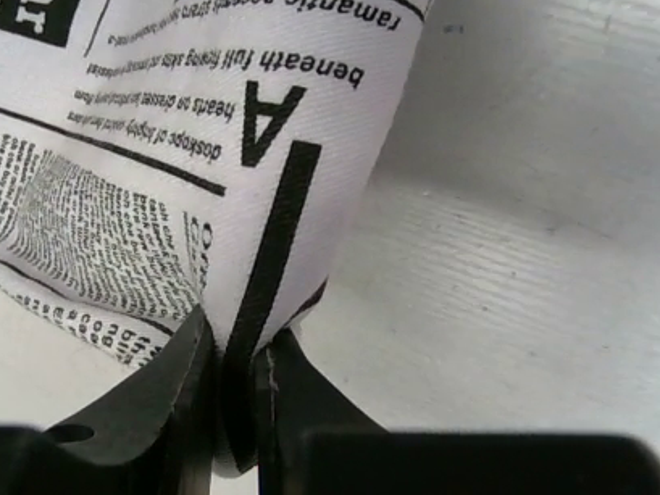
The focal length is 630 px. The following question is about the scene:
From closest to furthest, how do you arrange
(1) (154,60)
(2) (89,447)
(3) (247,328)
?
1. (2) (89,447)
2. (3) (247,328)
3. (1) (154,60)

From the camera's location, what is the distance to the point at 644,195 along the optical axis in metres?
0.214

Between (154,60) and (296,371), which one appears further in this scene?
(154,60)

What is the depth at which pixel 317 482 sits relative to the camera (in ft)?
0.136

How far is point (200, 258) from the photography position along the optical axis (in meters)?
0.138

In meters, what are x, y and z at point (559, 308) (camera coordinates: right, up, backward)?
(0.081, -0.022, -0.234)

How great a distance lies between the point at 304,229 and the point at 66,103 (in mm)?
119

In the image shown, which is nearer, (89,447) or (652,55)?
(89,447)

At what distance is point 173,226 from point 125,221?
2.5 centimetres

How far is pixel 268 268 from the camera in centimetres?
12.6

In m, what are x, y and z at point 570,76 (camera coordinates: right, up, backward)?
(0.078, 0.056, -0.213)

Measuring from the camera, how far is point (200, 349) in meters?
0.111

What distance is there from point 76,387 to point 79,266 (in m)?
0.194

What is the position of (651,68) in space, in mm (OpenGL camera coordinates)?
(99, 55, -204)

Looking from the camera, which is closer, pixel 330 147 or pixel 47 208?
pixel 330 147

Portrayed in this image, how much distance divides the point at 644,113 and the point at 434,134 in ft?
0.217

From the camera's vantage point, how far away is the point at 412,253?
0.817 feet

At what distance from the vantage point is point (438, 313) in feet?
0.826

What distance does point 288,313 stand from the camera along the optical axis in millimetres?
128

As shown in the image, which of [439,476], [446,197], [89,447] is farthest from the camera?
[446,197]

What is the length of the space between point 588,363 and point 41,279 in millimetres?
191

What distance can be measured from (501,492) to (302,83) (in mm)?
104

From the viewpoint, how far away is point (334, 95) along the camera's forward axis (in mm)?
127
